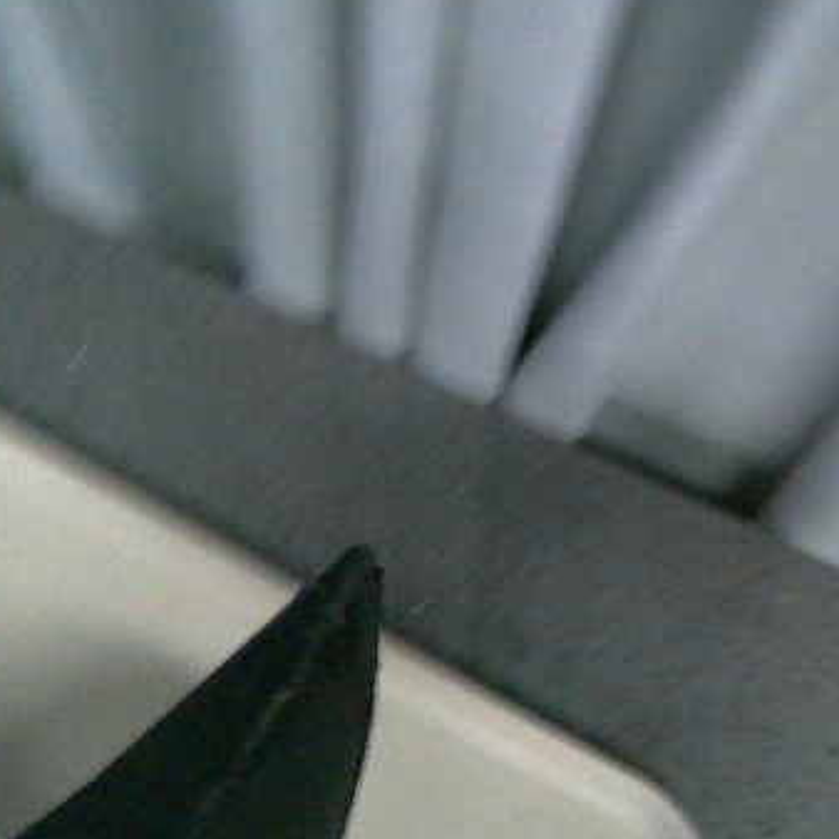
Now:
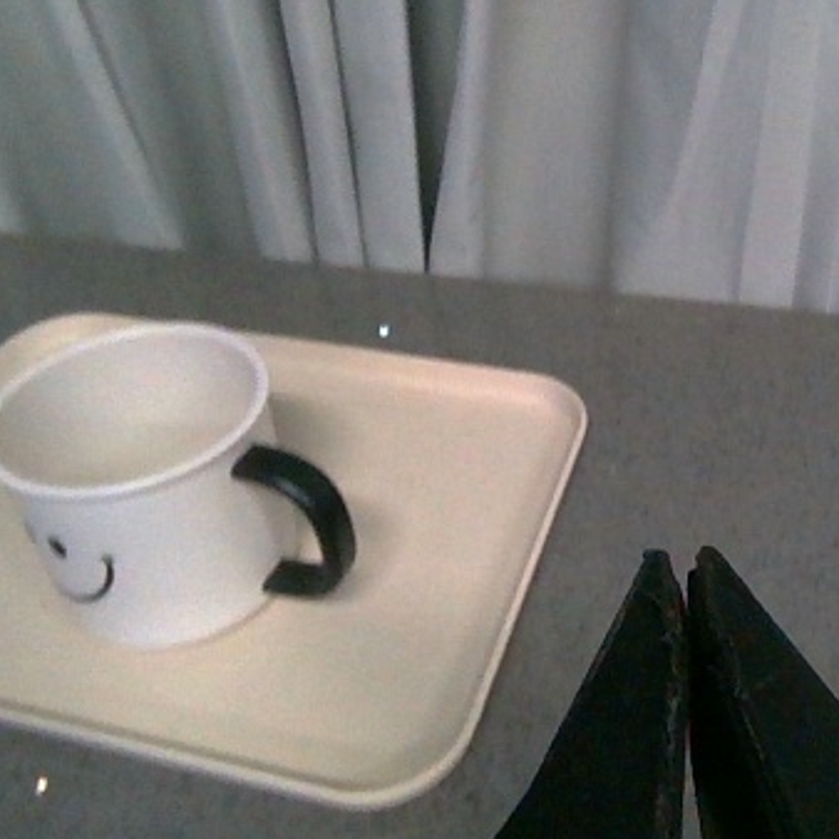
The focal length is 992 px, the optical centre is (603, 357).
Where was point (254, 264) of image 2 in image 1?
[231, 309]
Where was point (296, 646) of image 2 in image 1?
out of view
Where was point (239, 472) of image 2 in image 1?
out of view
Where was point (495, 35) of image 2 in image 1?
[756, 162]
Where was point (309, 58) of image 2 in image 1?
[388, 78]
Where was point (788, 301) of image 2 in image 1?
out of view
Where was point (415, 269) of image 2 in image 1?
[482, 396]
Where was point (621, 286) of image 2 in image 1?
[799, 540]
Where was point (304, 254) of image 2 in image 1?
[313, 312]
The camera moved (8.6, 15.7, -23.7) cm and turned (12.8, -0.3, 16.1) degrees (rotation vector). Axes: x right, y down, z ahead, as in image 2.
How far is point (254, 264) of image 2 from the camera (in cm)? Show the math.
Match in image 1: (231, 309)
Lens distortion: small
Corrected for the turn = (231, 309) rotated by (-12.8, 0.3, -16.1) degrees = (260, 637)
Parallax in y = 637 - 264 = 373 px
Pixels from centre = 637 - 357 = 280 px
Depth = (focal length * move down - pixels from centre * move ahead) / parallax = (992 * 15.7 - 280 * (-23.7)) / 373 = (15574.4 - (-6636)) / 373 = 22210.4 / 373 = 59.5 cm
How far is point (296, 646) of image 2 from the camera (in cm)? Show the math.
Match in image 1: out of view, so can't triangulate
Depth by eye ~ 35.9 cm
